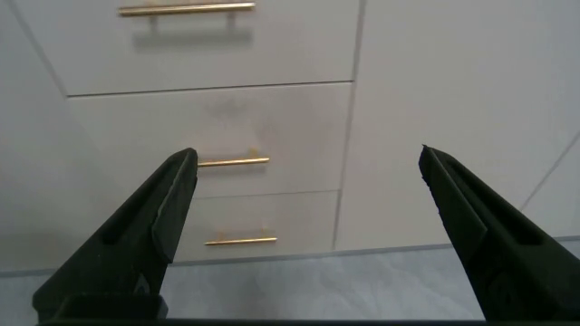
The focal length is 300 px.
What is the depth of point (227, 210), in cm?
56.5
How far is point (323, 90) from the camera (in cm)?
40.5
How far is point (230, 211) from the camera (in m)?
0.57
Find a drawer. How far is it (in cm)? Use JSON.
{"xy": [283, 43], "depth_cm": 36.0}
